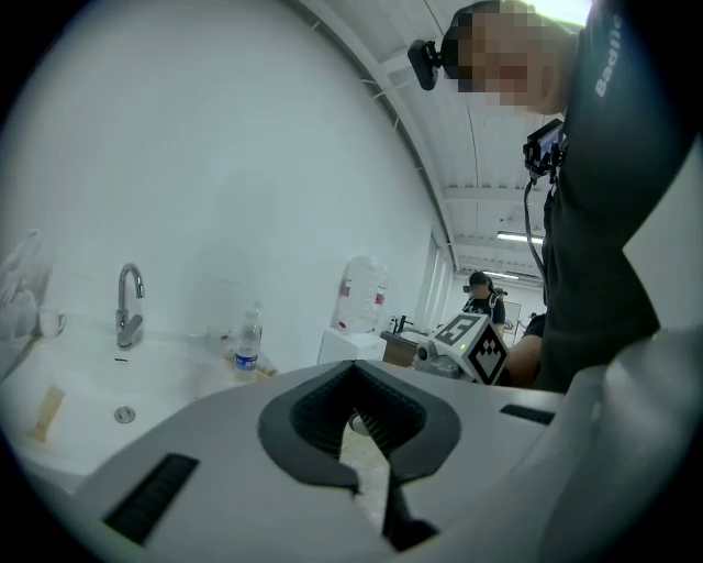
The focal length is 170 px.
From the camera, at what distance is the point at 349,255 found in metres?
1.084

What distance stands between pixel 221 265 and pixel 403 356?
1557 mm

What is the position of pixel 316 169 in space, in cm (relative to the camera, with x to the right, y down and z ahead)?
(-18.2, -59.0, 77.1)

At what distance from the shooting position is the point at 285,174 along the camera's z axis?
648 millimetres

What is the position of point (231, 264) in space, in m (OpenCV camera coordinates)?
(-0.460, -0.065, 0.552)

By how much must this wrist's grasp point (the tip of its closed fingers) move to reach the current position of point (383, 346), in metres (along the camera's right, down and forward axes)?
(0.201, 0.369, 0.903)

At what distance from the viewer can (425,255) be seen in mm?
2502

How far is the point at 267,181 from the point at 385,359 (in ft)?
5.551

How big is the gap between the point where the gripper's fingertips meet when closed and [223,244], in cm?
66.0

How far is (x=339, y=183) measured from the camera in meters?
0.912

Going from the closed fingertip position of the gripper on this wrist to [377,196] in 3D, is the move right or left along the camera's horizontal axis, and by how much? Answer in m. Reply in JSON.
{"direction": "right", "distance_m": 0.199}

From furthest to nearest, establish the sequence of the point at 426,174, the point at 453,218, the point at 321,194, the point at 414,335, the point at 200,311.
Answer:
the point at 453,218, the point at 426,174, the point at 414,335, the point at 321,194, the point at 200,311

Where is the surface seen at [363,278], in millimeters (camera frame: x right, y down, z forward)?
(68, -15, 965)

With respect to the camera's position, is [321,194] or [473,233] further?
[473,233]

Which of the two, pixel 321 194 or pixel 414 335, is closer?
pixel 321 194

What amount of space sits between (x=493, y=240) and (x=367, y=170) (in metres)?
3.802

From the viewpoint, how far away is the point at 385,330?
66.81 inches

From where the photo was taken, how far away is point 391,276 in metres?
1.632

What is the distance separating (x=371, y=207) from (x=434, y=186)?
5.227 feet

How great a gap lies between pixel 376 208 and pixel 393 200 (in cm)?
33.8

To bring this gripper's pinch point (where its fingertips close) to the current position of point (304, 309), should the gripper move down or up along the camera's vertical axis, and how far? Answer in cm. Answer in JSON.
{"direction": "down", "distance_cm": 9.9}

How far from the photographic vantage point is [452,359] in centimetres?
16.3

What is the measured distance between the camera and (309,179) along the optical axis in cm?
75.1

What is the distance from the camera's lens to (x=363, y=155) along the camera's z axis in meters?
1.026

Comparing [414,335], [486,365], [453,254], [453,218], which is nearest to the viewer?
[486,365]

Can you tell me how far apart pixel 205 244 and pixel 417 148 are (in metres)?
2.134

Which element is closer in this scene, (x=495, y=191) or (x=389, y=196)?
(x=389, y=196)
